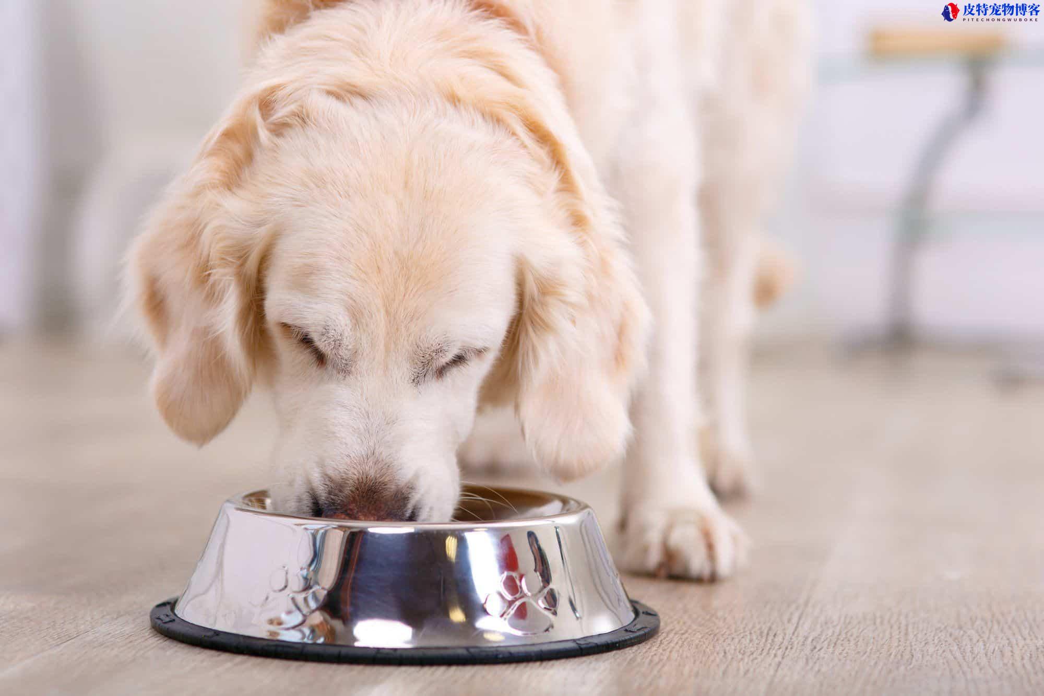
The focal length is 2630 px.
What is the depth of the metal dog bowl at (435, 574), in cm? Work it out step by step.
Endpoints: (150, 616), (659, 616)
True span ≈ 22.6 cm
Apparent span = 659 − 150 = 509 px
Depth = focal length × true span ÷ apparent span = 2630 × 22.6 ÷ 509 = 116.8 cm
